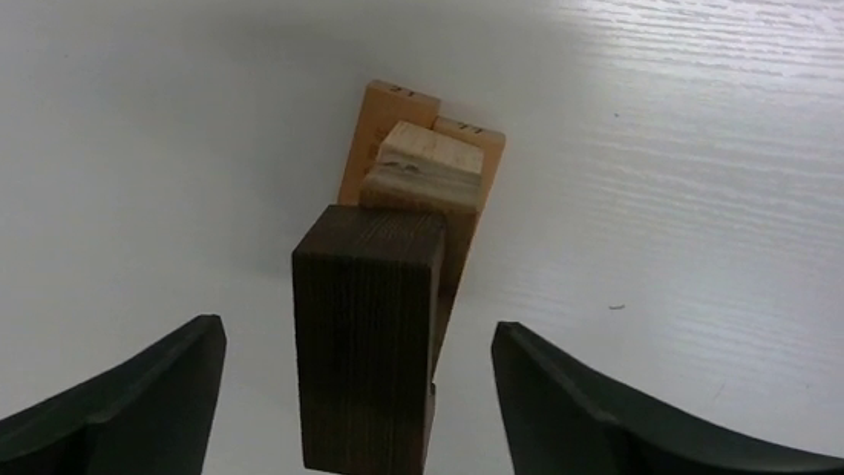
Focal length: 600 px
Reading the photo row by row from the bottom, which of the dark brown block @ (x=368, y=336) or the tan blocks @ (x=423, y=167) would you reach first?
the dark brown block
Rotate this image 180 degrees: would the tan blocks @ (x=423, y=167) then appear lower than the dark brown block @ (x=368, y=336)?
yes
